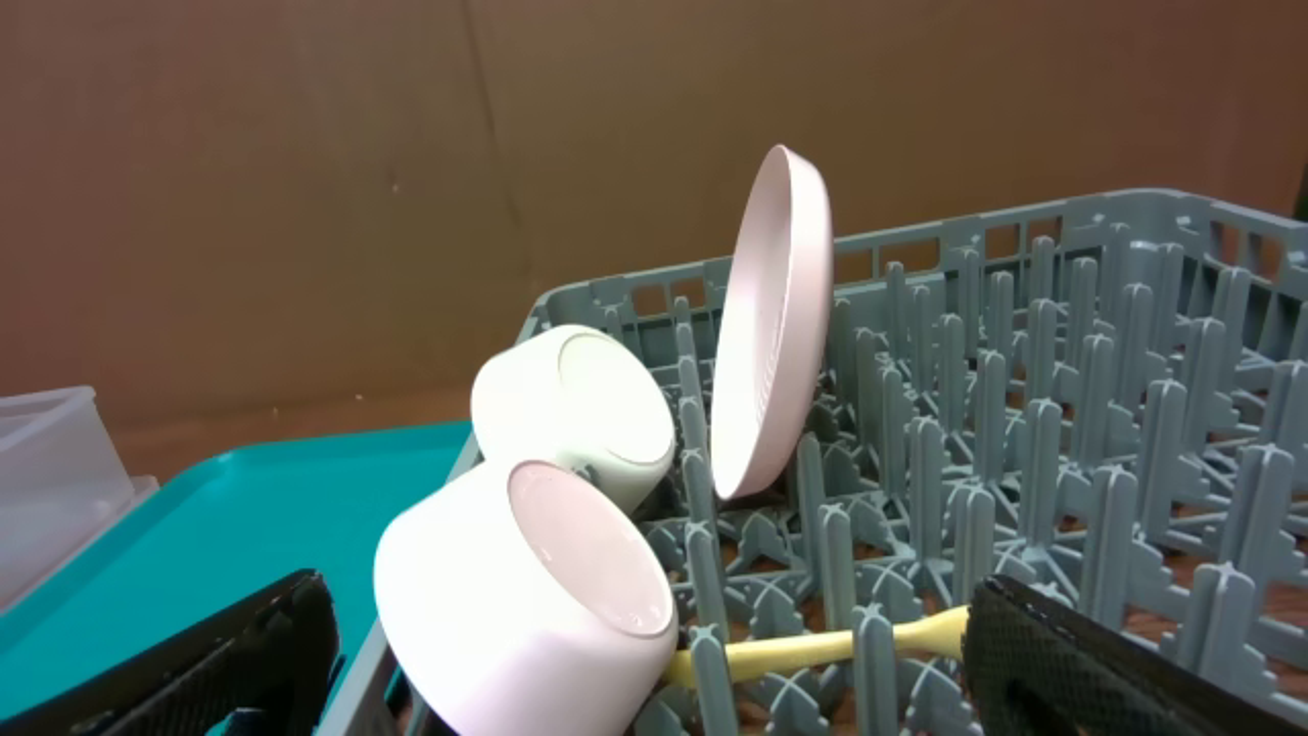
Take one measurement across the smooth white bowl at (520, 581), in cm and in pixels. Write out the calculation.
Physical size ≈ 10.5 cm
Edge pixels: (377, 599), (671, 599)
Size in the image = 671 − 377 = 294 px
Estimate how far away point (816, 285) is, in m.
0.269
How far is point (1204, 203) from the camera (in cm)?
44.6
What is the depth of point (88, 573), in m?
0.463
